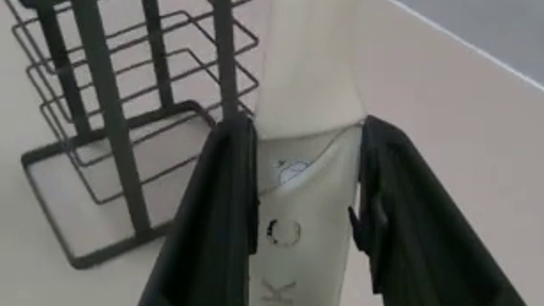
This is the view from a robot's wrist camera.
farther of the spot at (423, 57) and the spot at (25, 156)	The spot at (423, 57).
depth of the spot at (285, 191)	4.3 inches.
the spot at (507, 131) to the spot at (389, 46) dist	5.2 inches.
